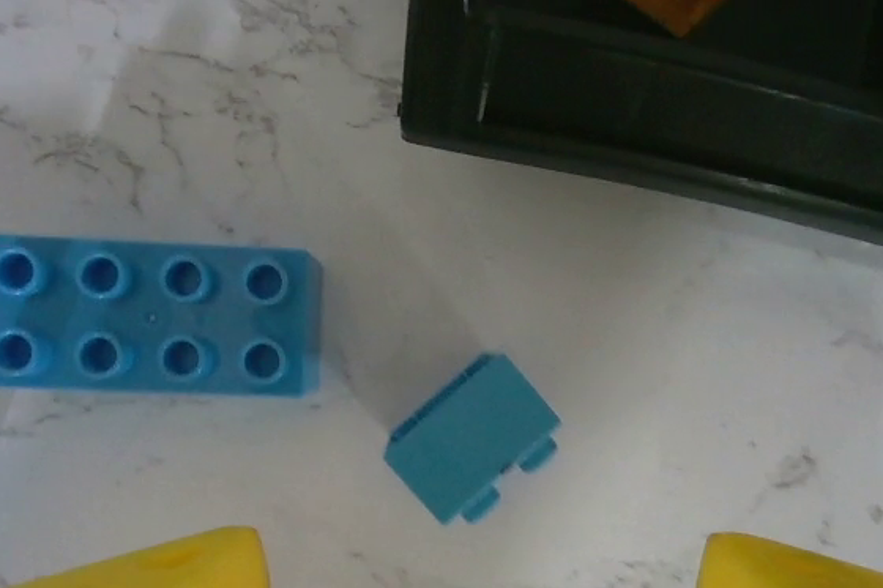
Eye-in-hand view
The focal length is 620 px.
**Would at least one of these be false in the camera view: 'the long blue brick seen at (156,316) is left of the gripper', 'the gripper is right of the long blue brick seen at (156,316)'?**
no

**From the wrist camera's view, if the gripper slides right, is it moving away from or toward the long blue brick seen at (156,316)?**
away from

